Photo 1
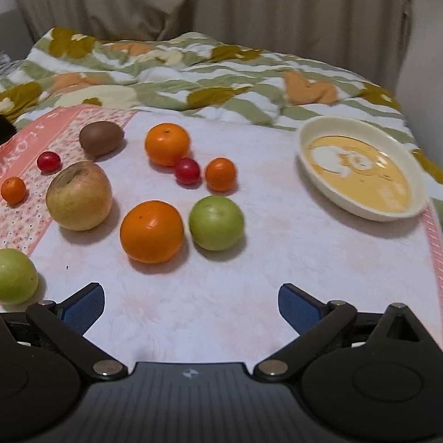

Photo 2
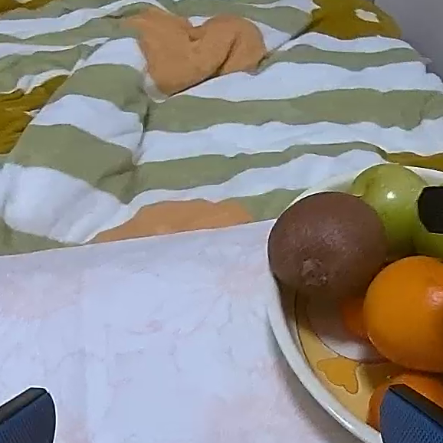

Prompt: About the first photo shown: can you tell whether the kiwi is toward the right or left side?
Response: left

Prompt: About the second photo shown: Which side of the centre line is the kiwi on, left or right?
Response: right

